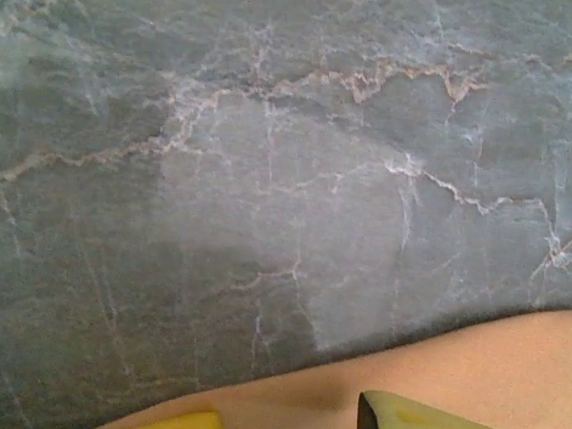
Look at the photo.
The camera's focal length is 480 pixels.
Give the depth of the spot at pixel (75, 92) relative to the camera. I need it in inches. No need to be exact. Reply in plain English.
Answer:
Seen from the camera, the spot at pixel (75, 92) lies at a depth of 3 in.
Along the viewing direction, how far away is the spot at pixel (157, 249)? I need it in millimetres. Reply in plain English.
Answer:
Seen from the camera, the spot at pixel (157, 249) lies at a depth of 81 mm.
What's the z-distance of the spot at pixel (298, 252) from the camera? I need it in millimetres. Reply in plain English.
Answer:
The camera is separated from the spot at pixel (298, 252) by 92 mm.
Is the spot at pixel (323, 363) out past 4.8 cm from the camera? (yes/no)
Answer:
Yes.
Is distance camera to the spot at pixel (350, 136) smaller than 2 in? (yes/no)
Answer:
No.
